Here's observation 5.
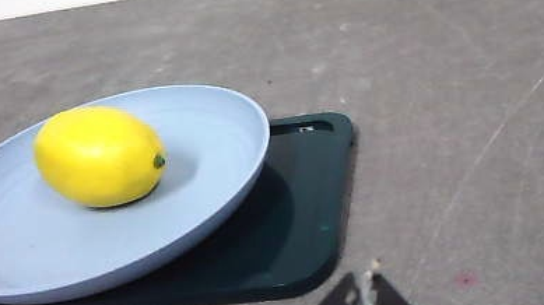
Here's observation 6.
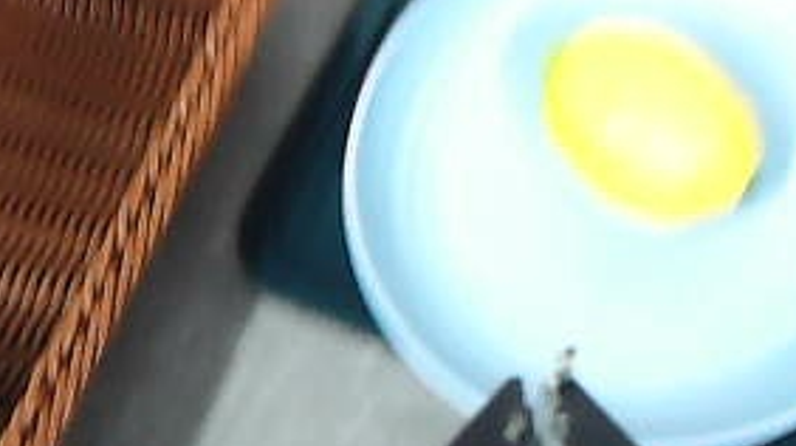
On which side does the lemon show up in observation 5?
Left
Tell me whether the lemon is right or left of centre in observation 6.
Right
